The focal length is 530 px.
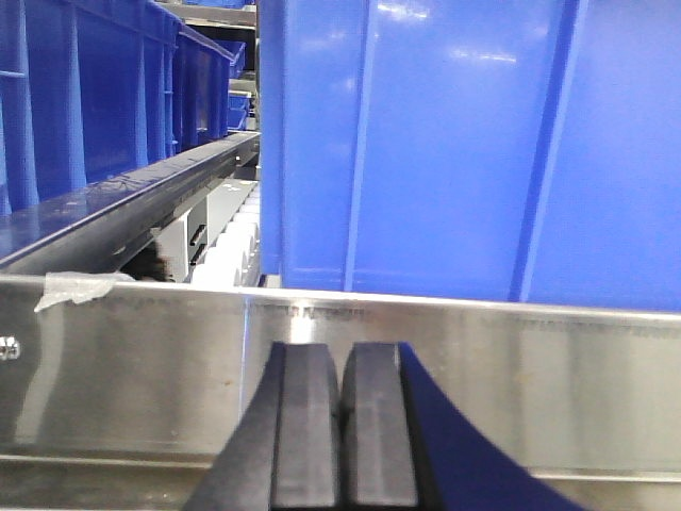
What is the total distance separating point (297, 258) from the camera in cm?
21.9

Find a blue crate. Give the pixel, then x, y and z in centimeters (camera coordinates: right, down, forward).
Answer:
[468, 137], at (4.9, -4.0, 20.6)

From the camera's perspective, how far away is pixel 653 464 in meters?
0.22

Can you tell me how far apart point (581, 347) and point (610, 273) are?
35 millimetres

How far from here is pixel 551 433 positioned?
0.695 feet

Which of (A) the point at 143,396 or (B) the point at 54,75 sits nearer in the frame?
(A) the point at 143,396

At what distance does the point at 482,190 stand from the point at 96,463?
7.25 inches

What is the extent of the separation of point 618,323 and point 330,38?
0.16 meters

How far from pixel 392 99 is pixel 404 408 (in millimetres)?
136

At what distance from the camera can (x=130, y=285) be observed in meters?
0.19

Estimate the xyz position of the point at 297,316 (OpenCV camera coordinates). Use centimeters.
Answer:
(-1.8, 3.0, 20.6)

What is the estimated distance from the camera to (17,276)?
0.629 feet

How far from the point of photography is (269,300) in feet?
0.67

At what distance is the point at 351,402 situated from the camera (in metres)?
0.09

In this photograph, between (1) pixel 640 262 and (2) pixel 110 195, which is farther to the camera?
(2) pixel 110 195

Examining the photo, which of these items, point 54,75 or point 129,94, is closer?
point 54,75

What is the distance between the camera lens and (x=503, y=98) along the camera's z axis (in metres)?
0.20

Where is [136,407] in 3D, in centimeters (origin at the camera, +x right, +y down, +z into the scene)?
(-7.7, 6.3, 20.0)
